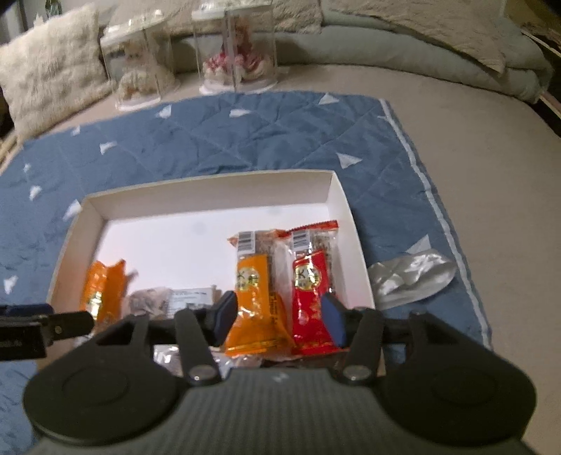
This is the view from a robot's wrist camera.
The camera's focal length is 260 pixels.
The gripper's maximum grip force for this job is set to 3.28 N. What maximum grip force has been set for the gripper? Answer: The maximum grip force is set to 3.28 N.
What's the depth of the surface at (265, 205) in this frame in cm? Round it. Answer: About 31 cm from the camera.
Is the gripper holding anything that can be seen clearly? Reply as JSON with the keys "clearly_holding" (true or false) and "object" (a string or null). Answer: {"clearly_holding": false, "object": null}
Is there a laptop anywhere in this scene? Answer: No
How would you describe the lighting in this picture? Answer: Soft and fairly even
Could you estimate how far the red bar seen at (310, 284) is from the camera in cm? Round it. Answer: Roughly 23 cm from the viewpoint.
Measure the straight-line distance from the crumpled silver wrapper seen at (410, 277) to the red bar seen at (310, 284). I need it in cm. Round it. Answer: 11 cm or so.
